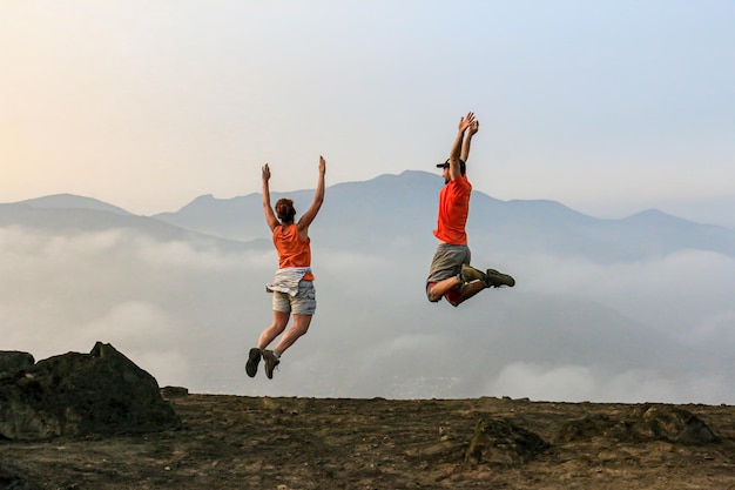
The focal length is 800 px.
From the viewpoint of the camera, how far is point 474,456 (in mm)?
8734

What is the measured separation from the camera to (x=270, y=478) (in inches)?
340

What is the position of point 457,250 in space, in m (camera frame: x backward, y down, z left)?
(-11.37, 0.08, -1.28)

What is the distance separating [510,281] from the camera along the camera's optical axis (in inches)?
445

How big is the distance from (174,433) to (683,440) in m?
6.38

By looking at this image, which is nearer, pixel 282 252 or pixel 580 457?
pixel 580 457

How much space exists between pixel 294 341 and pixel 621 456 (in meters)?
4.87

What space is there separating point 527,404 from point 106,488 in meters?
7.25

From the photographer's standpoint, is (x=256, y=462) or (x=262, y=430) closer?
(x=256, y=462)

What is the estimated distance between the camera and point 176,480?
28.2 ft

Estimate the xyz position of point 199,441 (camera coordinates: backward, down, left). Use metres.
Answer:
(-10.23, 2.52, 2.16)

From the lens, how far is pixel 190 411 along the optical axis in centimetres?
1226

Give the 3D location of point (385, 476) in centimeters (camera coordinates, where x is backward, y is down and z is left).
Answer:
(-862, 250, -20)

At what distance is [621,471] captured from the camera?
816 cm

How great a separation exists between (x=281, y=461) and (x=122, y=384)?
2.84 m

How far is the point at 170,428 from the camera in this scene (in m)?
10.8

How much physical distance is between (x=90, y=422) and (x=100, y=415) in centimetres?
15

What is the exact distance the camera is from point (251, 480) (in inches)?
338

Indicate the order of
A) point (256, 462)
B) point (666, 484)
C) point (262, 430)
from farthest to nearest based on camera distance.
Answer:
point (262, 430) → point (256, 462) → point (666, 484)

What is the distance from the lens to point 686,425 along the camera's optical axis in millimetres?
9156

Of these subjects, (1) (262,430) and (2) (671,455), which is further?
(1) (262,430)

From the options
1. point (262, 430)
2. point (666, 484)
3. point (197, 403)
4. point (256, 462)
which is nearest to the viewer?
point (666, 484)

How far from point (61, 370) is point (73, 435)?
0.93m
